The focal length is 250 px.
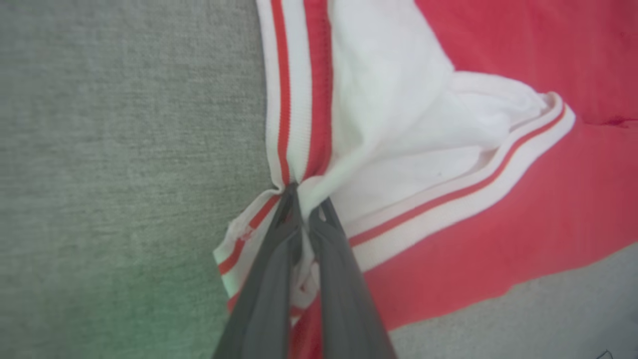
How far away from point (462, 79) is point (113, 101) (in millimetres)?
134

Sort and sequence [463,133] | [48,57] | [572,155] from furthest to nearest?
[572,155], [463,133], [48,57]

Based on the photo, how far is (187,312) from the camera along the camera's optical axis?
86mm

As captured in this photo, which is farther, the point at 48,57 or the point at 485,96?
the point at 485,96

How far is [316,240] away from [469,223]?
8.7 centimetres

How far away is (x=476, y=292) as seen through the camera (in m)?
0.126

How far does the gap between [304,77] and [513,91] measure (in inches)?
4.10

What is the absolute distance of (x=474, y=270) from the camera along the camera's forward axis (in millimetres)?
123

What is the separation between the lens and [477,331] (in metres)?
0.138

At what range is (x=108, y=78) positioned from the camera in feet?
0.248

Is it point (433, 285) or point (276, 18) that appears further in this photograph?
point (433, 285)

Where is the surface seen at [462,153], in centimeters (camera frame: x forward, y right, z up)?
(11.3, 6.7, 0.7)

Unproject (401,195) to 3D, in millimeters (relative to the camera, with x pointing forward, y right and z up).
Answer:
(108, 37, -12)

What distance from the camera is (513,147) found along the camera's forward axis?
0.120 meters

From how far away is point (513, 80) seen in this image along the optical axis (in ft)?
0.389

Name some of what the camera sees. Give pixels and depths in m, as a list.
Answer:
- striped hem (293,125): 0.089 m

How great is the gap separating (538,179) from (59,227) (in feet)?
0.701

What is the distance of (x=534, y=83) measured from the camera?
0.128 meters
